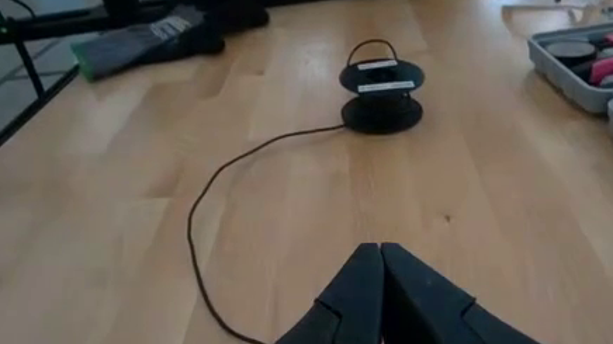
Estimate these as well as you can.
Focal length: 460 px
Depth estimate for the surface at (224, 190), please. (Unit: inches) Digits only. 13.0
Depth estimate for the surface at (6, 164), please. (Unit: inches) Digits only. 16.3
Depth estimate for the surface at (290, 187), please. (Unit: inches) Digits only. 12.7
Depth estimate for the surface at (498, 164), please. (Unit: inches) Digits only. 12.0
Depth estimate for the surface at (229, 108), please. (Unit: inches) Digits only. 17.0
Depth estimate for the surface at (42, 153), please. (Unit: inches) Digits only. 16.6
